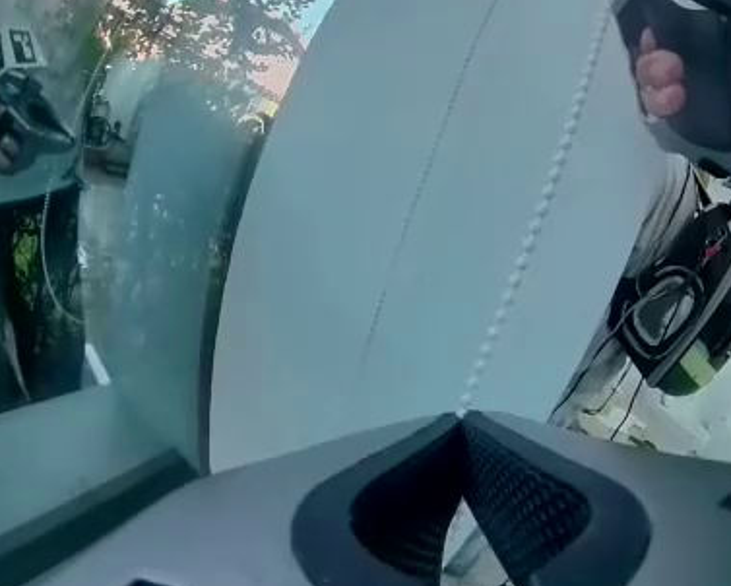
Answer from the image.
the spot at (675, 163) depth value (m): 0.308
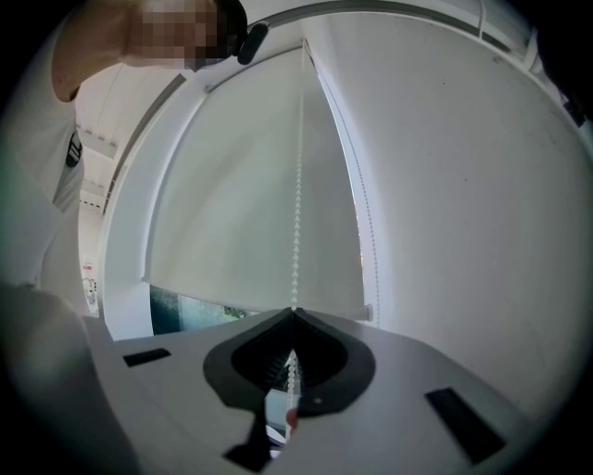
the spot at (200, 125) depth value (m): 0.446
